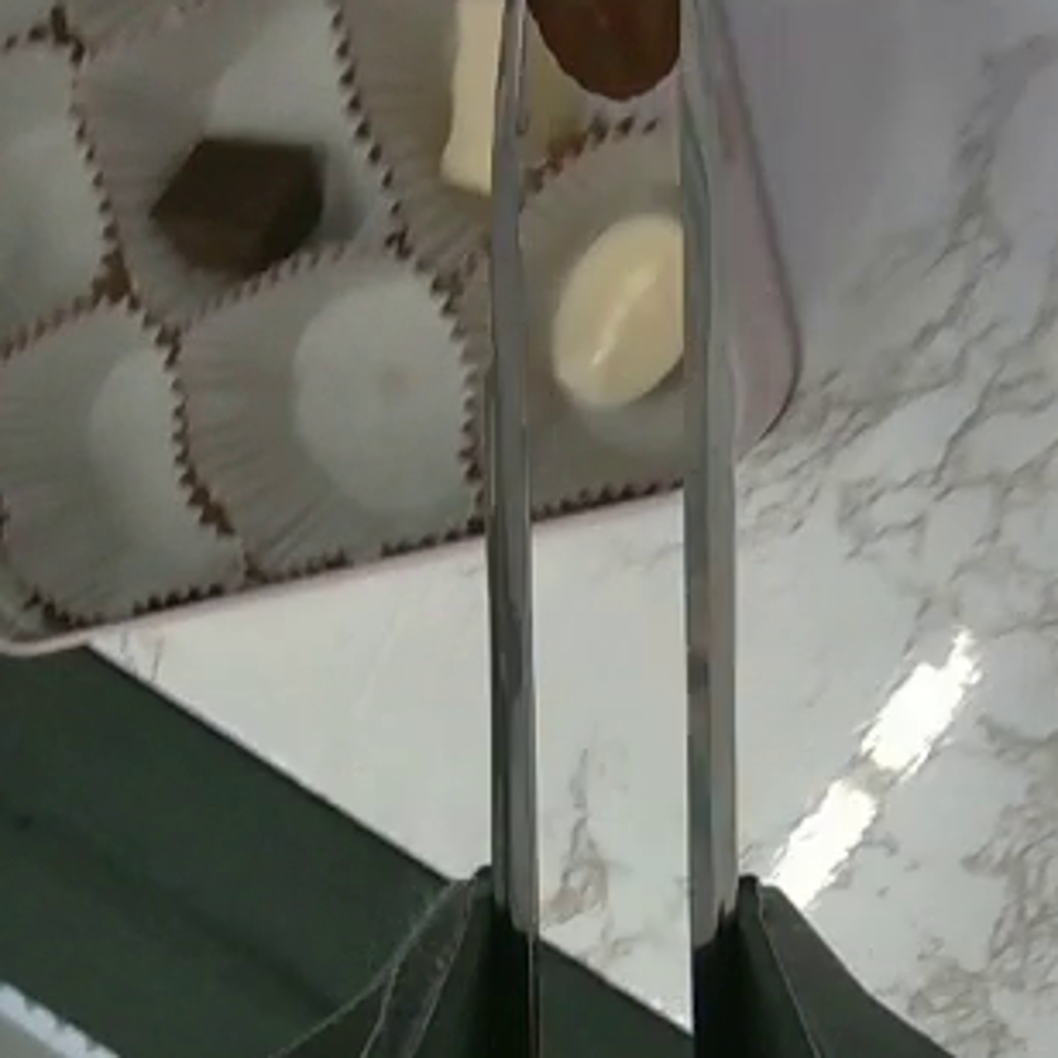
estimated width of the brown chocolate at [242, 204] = 3.3cm
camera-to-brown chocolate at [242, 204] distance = 26.8cm
